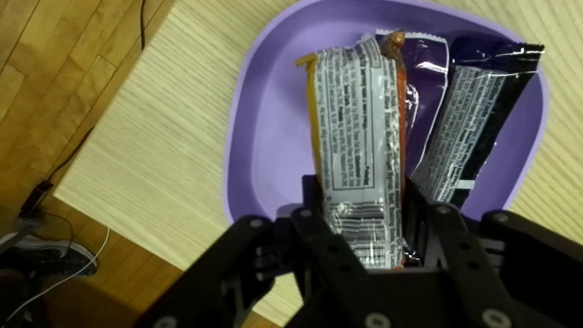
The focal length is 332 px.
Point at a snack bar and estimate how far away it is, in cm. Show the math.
Position in the image: (358, 132)
Endpoints: (314, 164), (400, 149)
Apparent size = sqrt((400 - 314)^2 + (164 - 149)^2) = 87 px
Actual size ≈ 3.8 cm
Depth = focal length * actual size / apparent size = 332 * 3.8 / 87 = 14.5 cm
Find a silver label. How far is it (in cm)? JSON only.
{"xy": [469, 123], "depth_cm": 19.0}
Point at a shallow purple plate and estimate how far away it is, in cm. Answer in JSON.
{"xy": [241, 136], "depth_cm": 20.5}
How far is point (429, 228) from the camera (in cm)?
11.6
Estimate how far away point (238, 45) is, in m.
0.203
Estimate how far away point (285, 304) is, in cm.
28.5
